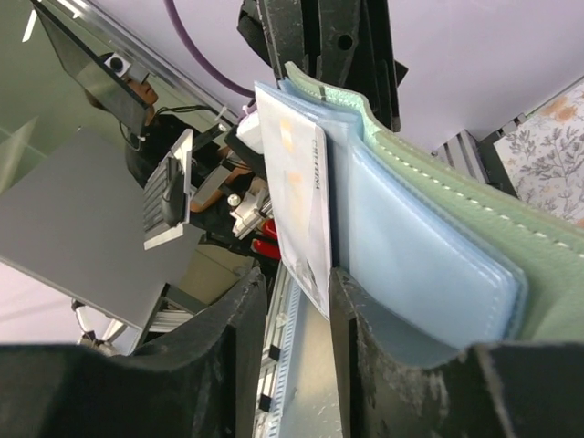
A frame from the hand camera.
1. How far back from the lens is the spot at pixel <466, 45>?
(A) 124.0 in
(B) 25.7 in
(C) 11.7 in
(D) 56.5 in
(B) 25.7 in
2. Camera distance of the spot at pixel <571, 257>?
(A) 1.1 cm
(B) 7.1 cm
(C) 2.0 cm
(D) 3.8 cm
(B) 7.1 cm
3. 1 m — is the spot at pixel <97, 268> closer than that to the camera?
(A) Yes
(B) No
(B) No
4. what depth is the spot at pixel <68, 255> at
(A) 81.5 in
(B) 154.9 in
(A) 81.5 in
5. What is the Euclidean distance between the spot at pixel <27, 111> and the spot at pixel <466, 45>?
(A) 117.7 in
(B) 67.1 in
(A) 117.7 in
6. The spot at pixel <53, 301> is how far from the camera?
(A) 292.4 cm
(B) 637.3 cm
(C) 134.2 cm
(A) 292.4 cm
